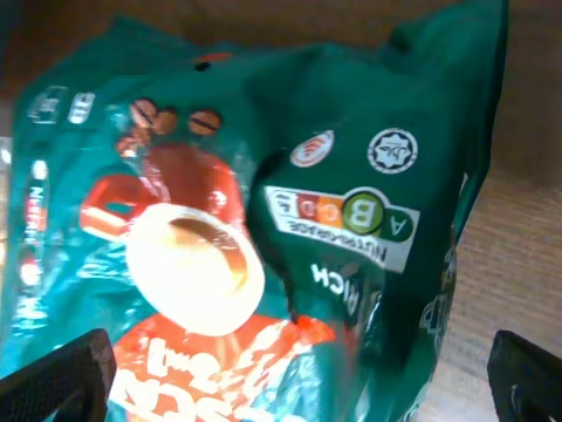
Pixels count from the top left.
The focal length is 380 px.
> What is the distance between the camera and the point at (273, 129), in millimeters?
121 mm
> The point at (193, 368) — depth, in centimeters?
15.0 cm
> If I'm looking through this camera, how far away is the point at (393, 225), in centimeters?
9.6 cm
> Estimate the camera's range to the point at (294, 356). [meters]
0.134 m
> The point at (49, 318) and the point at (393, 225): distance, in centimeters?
14.8 cm
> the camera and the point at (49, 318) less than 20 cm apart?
yep
